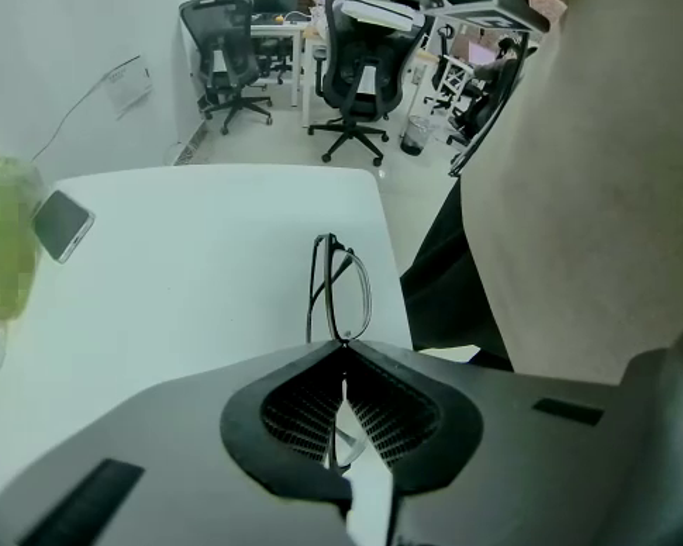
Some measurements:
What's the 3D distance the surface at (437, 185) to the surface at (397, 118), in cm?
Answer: 98.4 centimeters
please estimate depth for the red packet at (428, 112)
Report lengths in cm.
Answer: no red packet in view
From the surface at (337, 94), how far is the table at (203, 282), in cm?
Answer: 129.6 centimeters
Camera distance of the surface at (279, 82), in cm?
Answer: 184.2 centimeters
